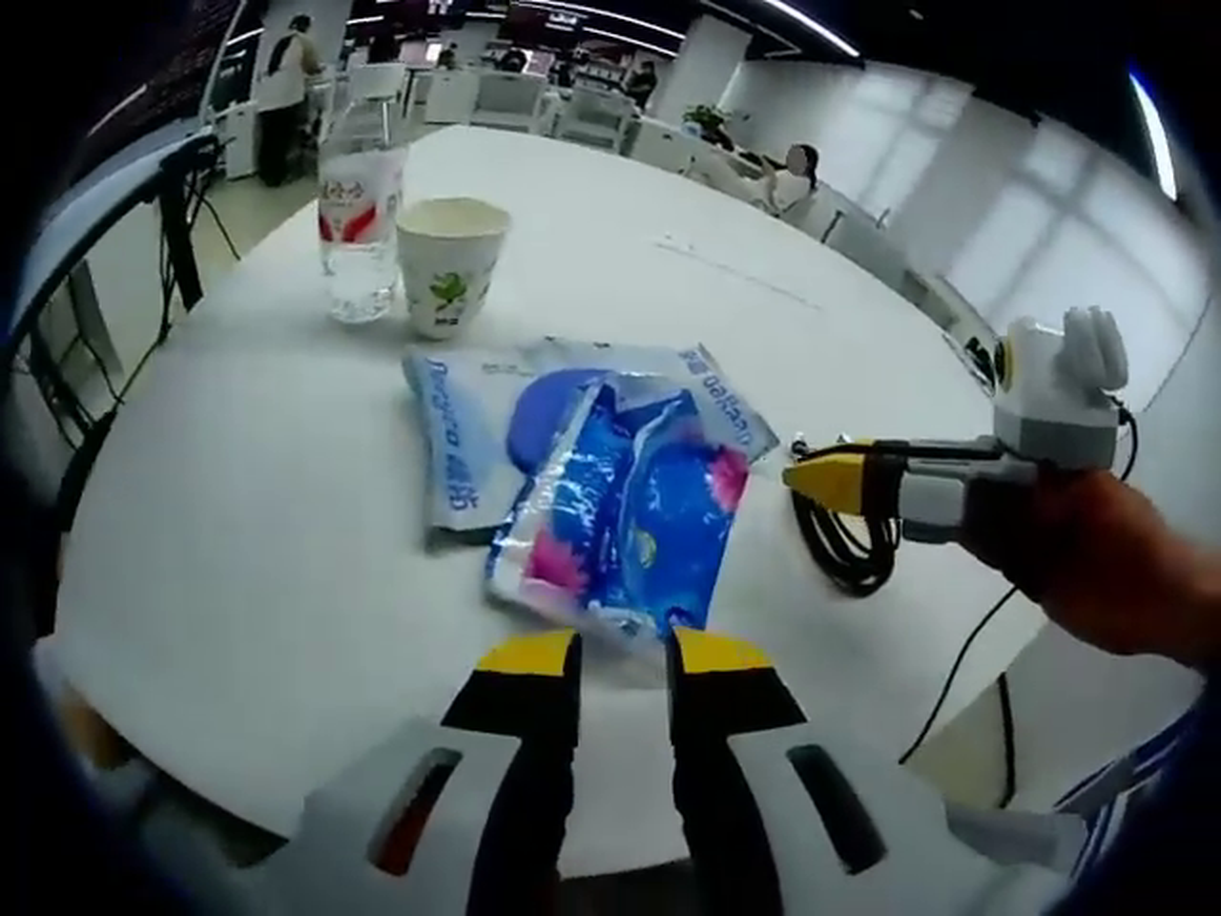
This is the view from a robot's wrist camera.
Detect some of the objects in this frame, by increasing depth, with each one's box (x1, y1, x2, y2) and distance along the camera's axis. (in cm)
1. clear plastic bottle: [319, 97, 406, 324], 14.0 cm
2. blue plastic packet: [486, 374, 748, 647], 17.5 cm
3. paper cup: [397, 198, 511, 340], 18.7 cm
4. white blue plastic package: [404, 338, 778, 532], 20.7 cm
5. black coiled cable: [790, 439, 900, 597], 24.0 cm
6. white office chair: [555, 88, 635, 153], 218.1 cm
7. green potted plant: [683, 105, 727, 134], 255.8 cm
8. white office chair: [778, 187, 818, 229], 269.1 cm

